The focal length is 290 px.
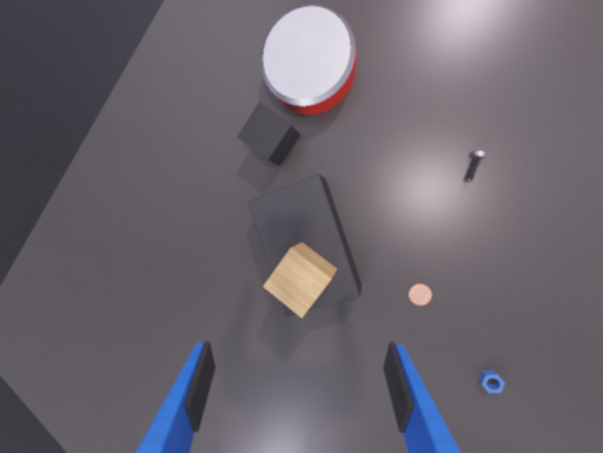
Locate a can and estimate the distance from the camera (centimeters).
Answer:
(310, 59), 25.4 centimeters

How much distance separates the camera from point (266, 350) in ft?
1.041

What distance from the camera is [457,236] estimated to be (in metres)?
0.267

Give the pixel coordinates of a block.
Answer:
[269, 135]

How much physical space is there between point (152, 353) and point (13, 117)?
1570 mm

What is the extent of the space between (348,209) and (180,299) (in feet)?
0.706

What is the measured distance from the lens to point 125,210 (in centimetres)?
34.9

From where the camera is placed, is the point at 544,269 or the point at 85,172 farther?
the point at 85,172

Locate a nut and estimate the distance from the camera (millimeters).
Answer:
(495, 386), 264 millimeters

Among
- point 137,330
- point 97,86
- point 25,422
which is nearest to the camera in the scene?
point 137,330

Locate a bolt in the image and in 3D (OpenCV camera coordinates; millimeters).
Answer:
[475, 163], at (150, -54, 254)

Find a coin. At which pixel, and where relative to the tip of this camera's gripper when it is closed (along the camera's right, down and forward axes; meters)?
(419, 294), offset (0.112, 0.008, 0.148)

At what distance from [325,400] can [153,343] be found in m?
0.210

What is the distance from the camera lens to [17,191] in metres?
1.314

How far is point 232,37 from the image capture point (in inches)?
12.04

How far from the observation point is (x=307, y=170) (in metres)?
0.296

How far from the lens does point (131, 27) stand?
1.132 metres

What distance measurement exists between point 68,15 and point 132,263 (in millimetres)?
1439

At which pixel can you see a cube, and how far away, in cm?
(299, 278), 22.1 cm

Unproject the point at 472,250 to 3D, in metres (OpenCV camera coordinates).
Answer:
(0.154, 0.022, 0.265)

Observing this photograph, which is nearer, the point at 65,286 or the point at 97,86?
the point at 65,286

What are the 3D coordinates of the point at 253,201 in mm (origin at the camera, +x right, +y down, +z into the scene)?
(-43, -23, 267)

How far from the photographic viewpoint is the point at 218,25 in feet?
1.012
